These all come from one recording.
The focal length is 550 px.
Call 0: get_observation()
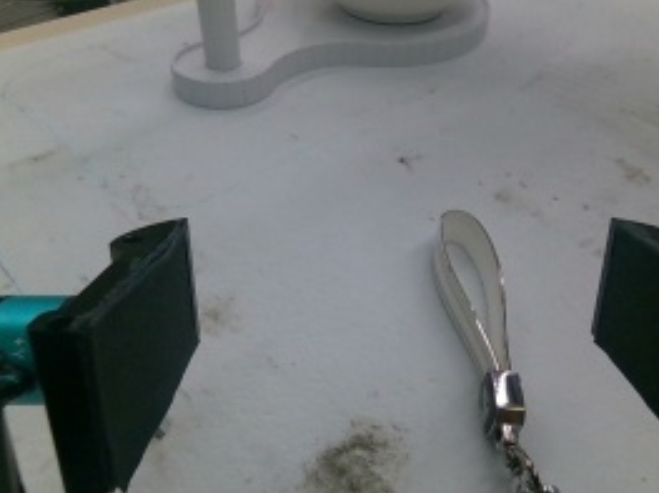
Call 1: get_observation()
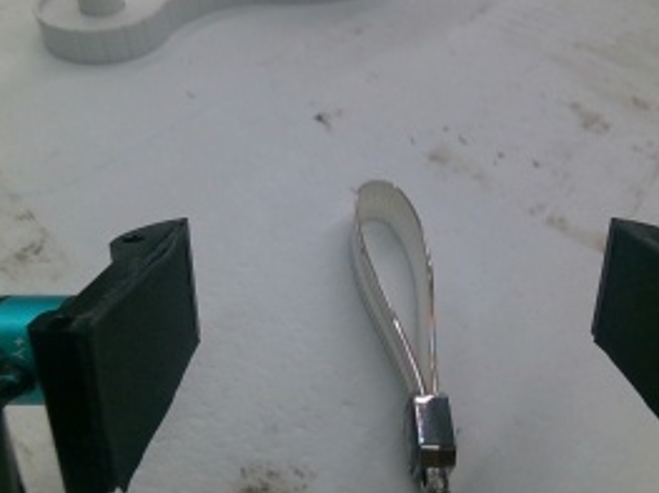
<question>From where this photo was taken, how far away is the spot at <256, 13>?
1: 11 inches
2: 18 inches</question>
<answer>1</answer>
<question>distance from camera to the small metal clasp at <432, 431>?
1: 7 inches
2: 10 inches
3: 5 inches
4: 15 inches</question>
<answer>3</answer>
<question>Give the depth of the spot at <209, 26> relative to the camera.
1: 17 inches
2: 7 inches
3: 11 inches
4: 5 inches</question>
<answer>3</answer>
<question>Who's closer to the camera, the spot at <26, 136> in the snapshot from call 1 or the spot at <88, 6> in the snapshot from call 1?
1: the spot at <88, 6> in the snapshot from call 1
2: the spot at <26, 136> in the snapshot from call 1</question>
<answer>2</answer>
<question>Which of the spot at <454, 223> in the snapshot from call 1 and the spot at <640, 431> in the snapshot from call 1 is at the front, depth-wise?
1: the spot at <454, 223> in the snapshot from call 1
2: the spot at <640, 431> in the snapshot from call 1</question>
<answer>2</answer>
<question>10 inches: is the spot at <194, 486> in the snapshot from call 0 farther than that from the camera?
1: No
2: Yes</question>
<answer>1</answer>
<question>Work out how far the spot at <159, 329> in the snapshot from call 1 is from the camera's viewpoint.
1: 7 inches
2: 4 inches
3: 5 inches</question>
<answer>2</answer>
